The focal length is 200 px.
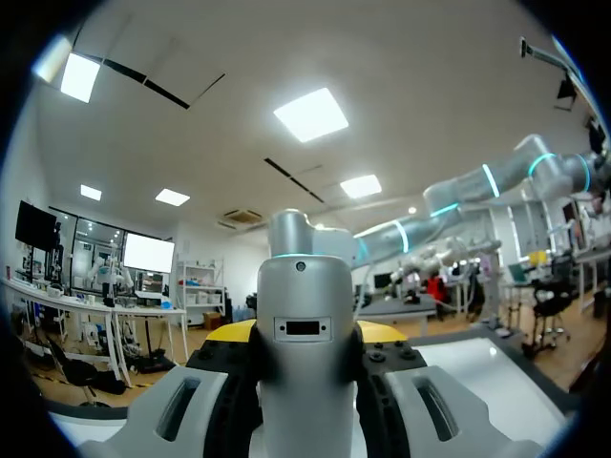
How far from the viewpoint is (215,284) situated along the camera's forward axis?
185.63 inches

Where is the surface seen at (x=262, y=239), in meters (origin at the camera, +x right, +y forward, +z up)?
(-1.448, 5.980, -0.087)

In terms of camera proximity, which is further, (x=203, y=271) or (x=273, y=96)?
(x=203, y=271)

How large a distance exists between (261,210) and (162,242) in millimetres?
2520

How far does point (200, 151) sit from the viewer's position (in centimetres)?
218.4

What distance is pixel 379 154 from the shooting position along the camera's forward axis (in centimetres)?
254.5

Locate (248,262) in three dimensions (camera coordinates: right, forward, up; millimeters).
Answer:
(-1752, 5558, -763)

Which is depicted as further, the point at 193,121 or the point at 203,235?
the point at 203,235

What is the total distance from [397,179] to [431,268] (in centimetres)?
224.6

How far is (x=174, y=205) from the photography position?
136.24 inches

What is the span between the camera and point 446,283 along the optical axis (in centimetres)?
358.3

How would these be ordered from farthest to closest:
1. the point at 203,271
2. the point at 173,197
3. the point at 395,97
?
the point at 203,271 → the point at 173,197 → the point at 395,97

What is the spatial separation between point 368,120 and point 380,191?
183.4cm

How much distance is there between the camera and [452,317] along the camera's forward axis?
10.702ft

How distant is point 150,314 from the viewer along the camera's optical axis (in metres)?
1.279

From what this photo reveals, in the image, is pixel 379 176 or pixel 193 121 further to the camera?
pixel 379 176

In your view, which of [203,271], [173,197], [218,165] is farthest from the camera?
[203,271]

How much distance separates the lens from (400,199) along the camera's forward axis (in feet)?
12.579

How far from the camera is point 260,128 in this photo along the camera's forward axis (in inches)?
78.81

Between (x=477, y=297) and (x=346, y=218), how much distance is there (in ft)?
11.615

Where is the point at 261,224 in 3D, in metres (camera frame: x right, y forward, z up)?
(-1.246, 5.035, 0.290)

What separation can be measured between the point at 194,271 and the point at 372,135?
4693 millimetres

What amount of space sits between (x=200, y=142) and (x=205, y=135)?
16.4 centimetres
